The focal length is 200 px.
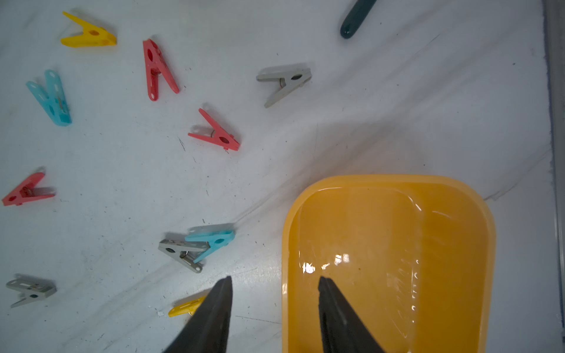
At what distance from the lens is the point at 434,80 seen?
200mm

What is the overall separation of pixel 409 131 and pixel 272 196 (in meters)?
0.16

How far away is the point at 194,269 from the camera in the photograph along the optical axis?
225 mm

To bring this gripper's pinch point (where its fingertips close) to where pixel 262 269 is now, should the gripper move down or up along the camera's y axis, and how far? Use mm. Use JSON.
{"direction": "down", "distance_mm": 51}

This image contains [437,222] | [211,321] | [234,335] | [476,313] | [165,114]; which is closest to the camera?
[211,321]

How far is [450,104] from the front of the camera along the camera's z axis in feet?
0.66

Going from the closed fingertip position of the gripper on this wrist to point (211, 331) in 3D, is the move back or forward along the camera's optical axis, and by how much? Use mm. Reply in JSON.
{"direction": "back", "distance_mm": 29}

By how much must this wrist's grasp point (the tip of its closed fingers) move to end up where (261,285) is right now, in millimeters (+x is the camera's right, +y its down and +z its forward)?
(-18, 69, 138)

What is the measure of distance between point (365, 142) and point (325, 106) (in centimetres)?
5.6

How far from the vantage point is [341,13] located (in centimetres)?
19.8

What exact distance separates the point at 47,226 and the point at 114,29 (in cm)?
23.0

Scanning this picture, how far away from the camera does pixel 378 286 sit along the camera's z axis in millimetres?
221

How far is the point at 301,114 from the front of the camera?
21.0 cm

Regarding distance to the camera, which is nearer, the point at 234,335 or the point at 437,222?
the point at 437,222

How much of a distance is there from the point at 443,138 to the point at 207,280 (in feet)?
0.98

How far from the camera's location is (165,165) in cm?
22.4

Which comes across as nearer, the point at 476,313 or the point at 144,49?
the point at 476,313

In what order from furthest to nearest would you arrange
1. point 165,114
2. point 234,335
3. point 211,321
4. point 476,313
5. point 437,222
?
point 234,335
point 165,114
point 437,222
point 476,313
point 211,321

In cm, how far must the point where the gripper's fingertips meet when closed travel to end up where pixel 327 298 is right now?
2.6

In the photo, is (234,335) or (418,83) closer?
(418,83)

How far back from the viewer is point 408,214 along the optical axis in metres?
0.21

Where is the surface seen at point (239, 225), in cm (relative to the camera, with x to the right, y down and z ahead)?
(-4.2, 5.2, 22.7)

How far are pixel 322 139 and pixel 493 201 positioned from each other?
7.59 inches

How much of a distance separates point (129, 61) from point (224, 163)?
0.474 ft

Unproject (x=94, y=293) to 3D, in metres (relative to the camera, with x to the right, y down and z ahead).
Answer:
(-0.226, 0.135, 0.246)

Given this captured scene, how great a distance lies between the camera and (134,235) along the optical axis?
235 millimetres

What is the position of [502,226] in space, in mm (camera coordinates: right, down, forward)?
(244, 50, 212)
